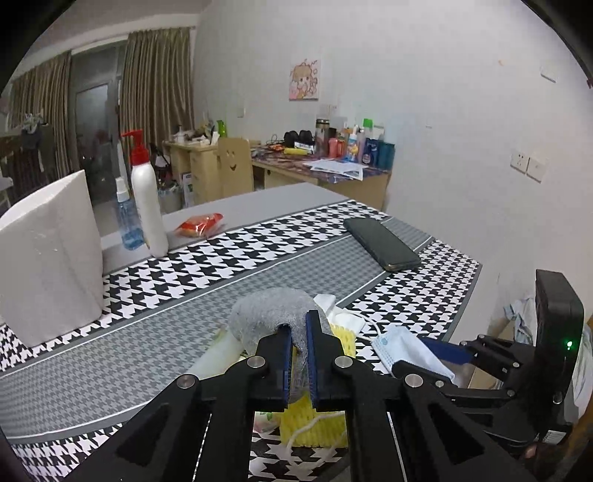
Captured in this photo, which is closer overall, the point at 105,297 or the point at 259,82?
the point at 105,297

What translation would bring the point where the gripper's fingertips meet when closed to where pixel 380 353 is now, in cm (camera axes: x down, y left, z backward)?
(5.9, -8.1, -6.9)

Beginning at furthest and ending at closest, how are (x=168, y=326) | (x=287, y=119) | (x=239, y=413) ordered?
1. (x=287, y=119)
2. (x=168, y=326)
3. (x=239, y=413)

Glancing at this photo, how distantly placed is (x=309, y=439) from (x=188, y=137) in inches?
116.87

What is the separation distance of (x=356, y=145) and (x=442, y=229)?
2.025 feet

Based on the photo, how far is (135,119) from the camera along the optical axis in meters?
2.24

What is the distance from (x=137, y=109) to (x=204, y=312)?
12.207 ft

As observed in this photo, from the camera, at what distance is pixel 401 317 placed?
9.72 inches

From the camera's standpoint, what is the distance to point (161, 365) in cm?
17.2

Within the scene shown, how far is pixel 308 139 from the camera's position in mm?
1258

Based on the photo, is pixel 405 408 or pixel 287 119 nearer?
pixel 405 408

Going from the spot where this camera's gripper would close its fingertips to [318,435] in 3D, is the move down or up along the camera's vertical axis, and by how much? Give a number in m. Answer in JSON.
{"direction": "down", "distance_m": 0.084}

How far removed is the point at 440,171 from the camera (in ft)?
2.90

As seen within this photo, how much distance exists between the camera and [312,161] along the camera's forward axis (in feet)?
3.23

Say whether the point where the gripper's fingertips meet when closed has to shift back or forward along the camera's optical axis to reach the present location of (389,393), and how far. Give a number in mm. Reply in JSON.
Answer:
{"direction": "back", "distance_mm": 67}

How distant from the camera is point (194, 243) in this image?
0.35 m

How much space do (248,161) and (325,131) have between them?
467 millimetres

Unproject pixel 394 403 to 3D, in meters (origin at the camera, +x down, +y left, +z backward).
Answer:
(0.049, -0.032, -0.061)

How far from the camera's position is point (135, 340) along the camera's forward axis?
188mm

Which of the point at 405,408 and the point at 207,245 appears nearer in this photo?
the point at 405,408

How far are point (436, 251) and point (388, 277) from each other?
16.3 centimetres

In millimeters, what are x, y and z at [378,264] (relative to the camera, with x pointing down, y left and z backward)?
(10, -123, -337)

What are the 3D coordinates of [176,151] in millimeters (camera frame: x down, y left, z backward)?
(-1229, 1403, -2143)

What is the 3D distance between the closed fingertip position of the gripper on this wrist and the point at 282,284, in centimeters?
15.6

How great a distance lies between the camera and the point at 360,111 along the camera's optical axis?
3.485ft

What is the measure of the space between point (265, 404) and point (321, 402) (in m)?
0.02

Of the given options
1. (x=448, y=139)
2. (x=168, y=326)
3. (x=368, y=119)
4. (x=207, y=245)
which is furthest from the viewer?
(x=368, y=119)
